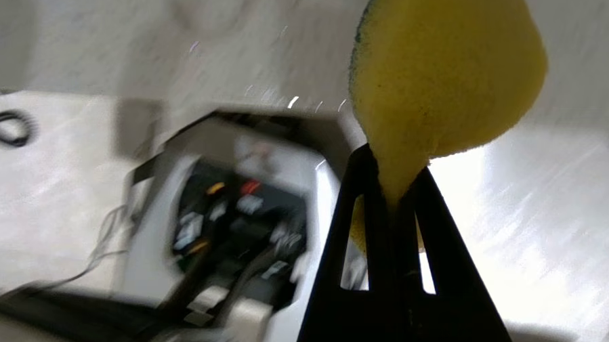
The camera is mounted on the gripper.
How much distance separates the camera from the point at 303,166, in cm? It's roughly 92.0 centimetres from the lens.
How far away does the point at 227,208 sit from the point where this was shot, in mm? It's roughly 1000 millimetres from the lens.
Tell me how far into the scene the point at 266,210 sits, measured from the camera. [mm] The point at 266,210 sits about 987 millimetres away.
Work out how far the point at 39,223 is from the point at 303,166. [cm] Somewhere around 91.2 centimetres.
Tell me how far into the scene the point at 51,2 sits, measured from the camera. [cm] Depth: 25.2 centimetres.
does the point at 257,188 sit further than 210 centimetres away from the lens nope
